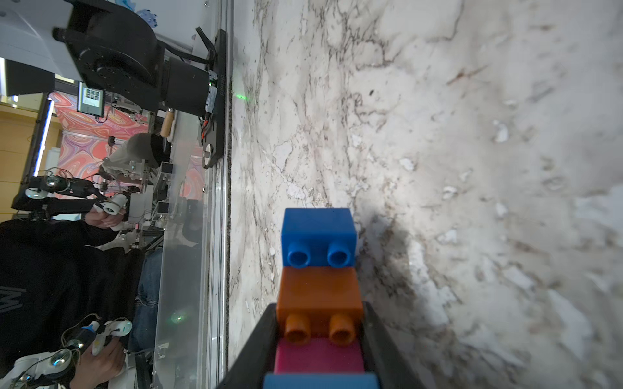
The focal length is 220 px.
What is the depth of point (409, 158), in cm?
9.7
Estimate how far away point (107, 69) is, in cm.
23.1
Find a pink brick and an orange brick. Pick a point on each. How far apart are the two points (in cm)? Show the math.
Pink brick: pixel (319, 357), depth ~ 7.7 cm
Orange brick: pixel (319, 292), depth ~ 8.5 cm
Gap across the image ~ 1.8 cm
Depth gap = 8.5 - 7.7 = 0.8 cm
Total distance = sqrt(gap across the image**2 + depth gap**2) = sqrt(1.8**2 + 0.8**2) = 2.0 cm
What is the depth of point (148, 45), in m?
0.257
